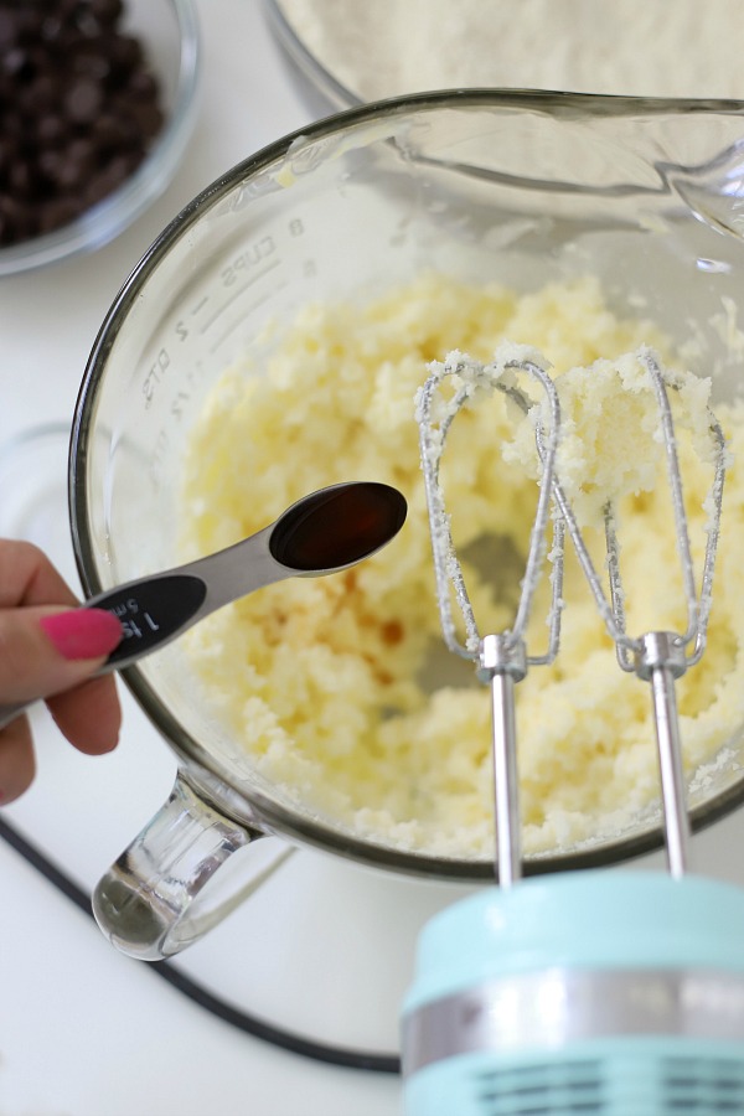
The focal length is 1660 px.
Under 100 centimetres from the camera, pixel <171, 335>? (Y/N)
Y
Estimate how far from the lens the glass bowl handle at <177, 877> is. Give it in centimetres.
Close to 55.7 centimetres.
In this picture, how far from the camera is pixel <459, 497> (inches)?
It's about 26.8 inches away.
